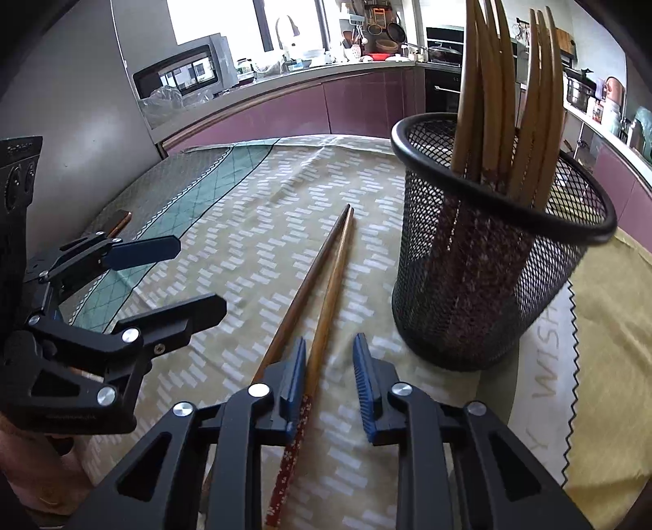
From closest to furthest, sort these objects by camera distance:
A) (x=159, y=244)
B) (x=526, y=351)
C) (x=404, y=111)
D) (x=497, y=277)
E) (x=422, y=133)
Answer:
(x=497, y=277)
(x=422, y=133)
(x=526, y=351)
(x=159, y=244)
(x=404, y=111)

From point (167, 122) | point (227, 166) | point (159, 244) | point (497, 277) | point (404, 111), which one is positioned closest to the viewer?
point (497, 277)

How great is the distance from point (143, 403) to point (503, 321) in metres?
0.20

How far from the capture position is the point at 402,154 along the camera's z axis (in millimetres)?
62

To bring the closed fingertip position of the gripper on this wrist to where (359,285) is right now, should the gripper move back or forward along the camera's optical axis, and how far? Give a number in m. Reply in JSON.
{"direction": "forward", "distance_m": 0.024}

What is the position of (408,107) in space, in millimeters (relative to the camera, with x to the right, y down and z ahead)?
(672, -1457, 1639)

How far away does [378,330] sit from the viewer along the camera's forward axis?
0.434 feet

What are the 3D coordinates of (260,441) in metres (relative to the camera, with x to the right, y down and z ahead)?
(-0.020, 0.048, 0.062)

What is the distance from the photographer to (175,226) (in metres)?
0.23

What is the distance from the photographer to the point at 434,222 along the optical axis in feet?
0.23

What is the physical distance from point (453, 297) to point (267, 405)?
2.84 inches

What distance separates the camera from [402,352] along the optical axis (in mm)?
122

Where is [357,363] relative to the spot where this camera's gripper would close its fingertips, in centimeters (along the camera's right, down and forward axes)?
(1.2, -0.1, -2.4)

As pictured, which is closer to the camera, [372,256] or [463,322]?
[463,322]

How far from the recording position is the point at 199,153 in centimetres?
36.5

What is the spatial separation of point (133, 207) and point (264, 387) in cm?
40.2

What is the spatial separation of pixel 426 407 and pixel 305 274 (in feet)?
0.38

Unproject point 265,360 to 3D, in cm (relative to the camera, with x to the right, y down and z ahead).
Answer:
(-3.3, 4.1, 12.5)

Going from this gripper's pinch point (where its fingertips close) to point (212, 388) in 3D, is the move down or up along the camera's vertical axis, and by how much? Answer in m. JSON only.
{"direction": "down", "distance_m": 0.024}

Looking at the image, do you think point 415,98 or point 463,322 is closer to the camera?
point 463,322

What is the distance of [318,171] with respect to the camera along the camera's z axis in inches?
9.66

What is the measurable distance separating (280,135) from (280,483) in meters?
0.94

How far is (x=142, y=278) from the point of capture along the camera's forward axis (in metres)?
0.19

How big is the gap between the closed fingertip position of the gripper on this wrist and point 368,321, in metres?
0.03

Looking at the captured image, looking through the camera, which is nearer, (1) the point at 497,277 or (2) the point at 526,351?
(1) the point at 497,277

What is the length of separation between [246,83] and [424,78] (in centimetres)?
155.9

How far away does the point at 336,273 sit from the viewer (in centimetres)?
15.6
